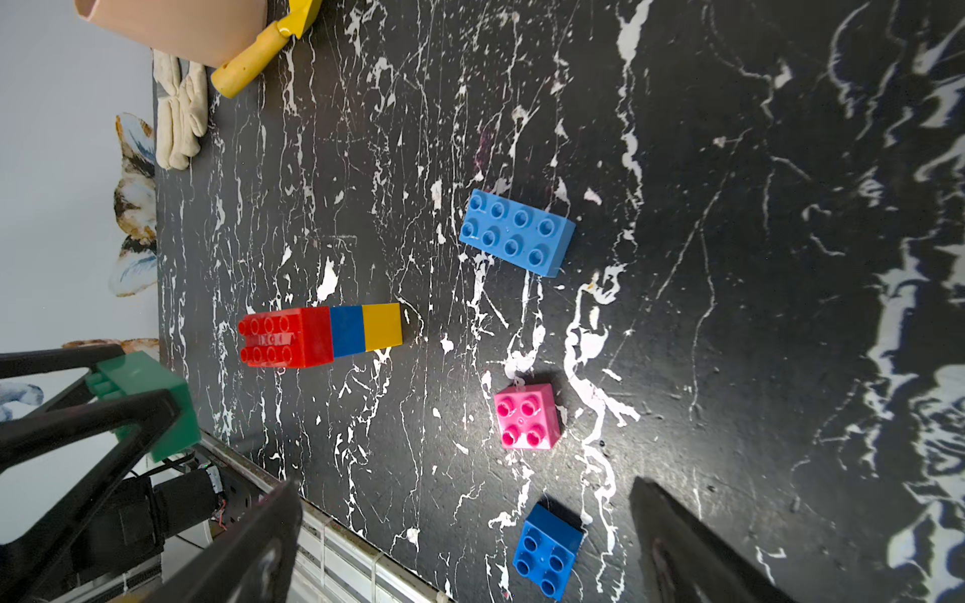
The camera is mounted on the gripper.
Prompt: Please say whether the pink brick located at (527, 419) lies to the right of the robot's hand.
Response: yes

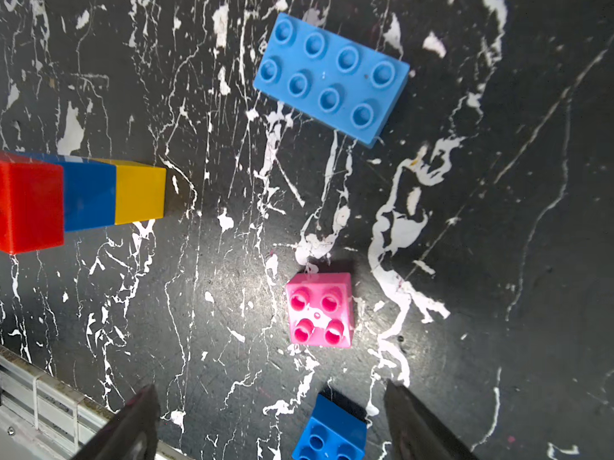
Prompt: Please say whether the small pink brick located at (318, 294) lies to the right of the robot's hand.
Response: yes

